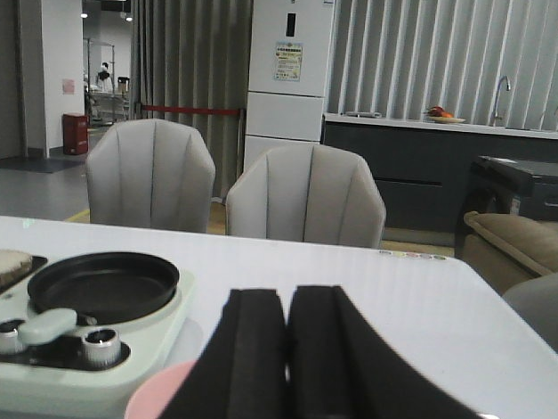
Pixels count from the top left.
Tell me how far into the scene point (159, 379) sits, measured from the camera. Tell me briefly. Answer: Depth: 380 mm.
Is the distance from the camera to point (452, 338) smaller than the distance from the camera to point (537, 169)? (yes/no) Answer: yes
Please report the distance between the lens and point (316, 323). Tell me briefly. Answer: Point (316, 323) sits about 98 mm away.
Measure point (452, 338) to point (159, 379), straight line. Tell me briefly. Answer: roughly 403 mm
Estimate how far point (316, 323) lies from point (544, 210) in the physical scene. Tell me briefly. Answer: Around 1895 mm, point to point.
